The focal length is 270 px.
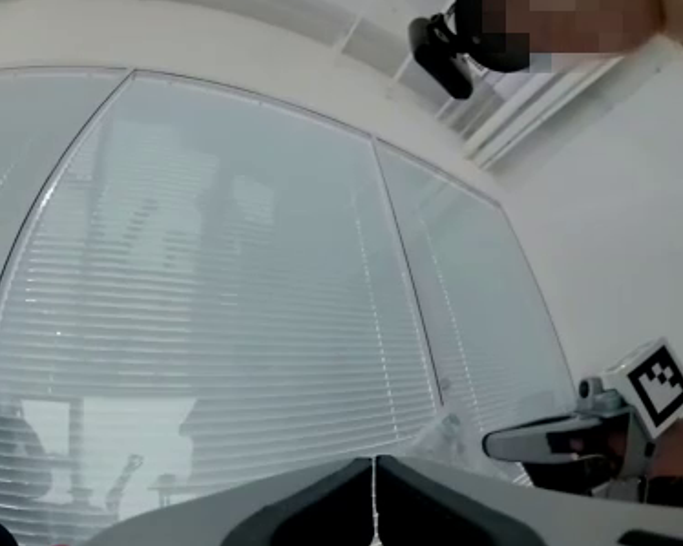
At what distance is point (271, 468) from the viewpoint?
17.69 inches

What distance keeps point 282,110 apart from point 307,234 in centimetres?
68.4

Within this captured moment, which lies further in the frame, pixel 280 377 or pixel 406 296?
pixel 406 296

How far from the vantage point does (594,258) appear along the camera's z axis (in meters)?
1.300

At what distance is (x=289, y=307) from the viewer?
2.208 feet

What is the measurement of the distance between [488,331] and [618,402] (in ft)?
3.038

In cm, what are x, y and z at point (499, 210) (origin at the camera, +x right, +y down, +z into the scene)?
(106.3, -46.5, 173.3)

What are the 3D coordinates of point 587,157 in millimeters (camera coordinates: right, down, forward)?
(1644, -896, 1475)

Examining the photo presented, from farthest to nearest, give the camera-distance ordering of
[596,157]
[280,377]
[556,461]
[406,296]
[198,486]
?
[596,157]
[406,296]
[280,377]
[198,486]
[556,461]

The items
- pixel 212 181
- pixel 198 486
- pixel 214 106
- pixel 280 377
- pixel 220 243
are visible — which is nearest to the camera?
pixel 198 486

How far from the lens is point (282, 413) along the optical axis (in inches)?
20.68

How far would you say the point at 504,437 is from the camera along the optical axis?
0.184 m

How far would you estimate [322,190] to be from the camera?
96.4 cm

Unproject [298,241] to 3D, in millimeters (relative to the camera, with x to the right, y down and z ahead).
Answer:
(-122, -90, 799)

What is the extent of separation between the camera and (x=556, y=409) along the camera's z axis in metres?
0.952

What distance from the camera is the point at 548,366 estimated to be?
1.097 metres

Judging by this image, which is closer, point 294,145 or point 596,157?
point 294,145

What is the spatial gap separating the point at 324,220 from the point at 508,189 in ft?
6.039

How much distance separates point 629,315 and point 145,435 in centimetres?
204.5

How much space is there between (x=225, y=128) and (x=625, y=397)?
117.4 cm

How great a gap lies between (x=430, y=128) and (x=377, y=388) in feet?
6.131

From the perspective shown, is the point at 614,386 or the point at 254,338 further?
the point at 254,338

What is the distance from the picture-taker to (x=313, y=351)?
25.05 inches
